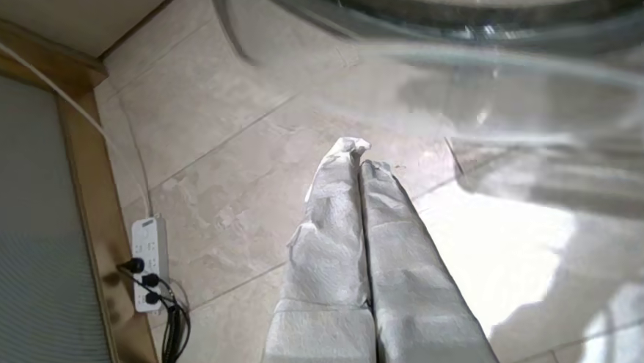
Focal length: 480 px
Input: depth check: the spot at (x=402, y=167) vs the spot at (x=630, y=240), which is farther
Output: the spot at (x=402, y=167)
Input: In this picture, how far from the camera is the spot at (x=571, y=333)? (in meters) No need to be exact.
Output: 0.77m
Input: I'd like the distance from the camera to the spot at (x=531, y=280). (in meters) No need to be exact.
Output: 0.81m
